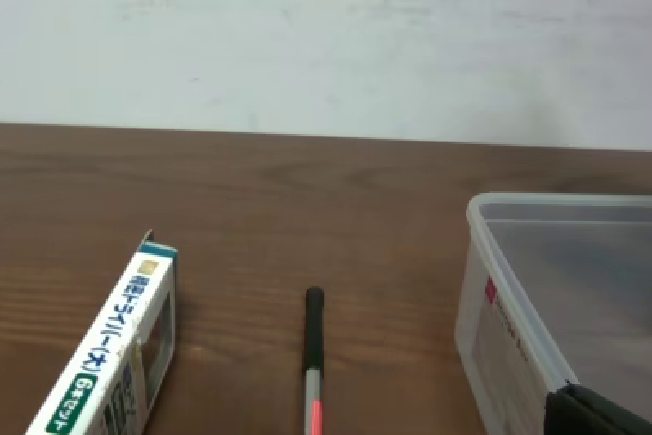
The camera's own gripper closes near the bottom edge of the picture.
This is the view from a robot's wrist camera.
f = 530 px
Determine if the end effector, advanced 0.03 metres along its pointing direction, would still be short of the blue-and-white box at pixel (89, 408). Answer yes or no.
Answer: yes
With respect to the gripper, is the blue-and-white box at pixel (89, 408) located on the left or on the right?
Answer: left
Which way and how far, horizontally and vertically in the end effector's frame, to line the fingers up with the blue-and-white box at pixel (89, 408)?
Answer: left by 0.074 metres and down by 0.080 metres
